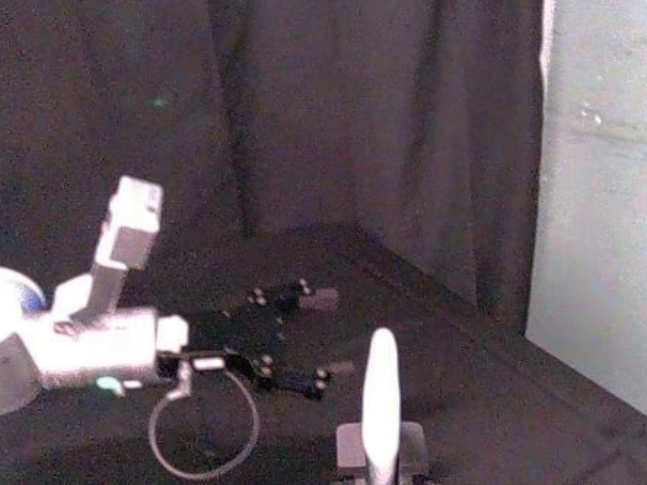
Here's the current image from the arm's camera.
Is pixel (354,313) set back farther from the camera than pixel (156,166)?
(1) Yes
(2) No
(2) No
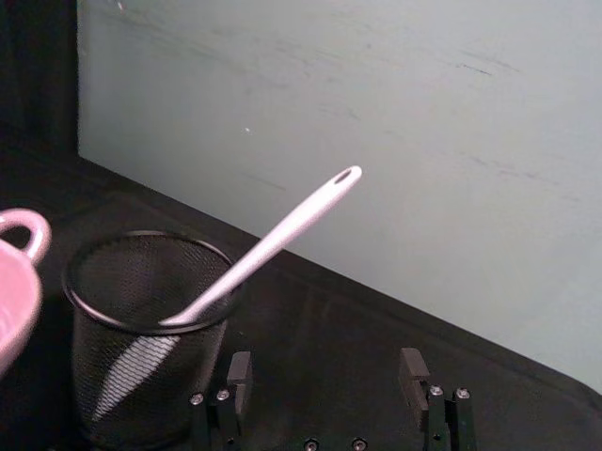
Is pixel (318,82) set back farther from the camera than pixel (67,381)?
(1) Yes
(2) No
(1) Yes
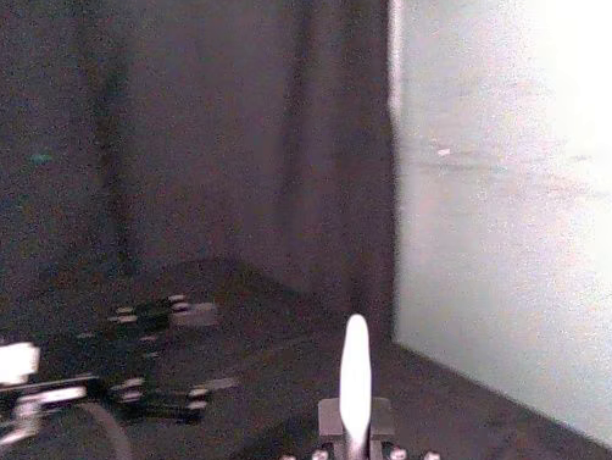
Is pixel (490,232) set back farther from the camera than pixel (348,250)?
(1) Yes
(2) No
(2) No
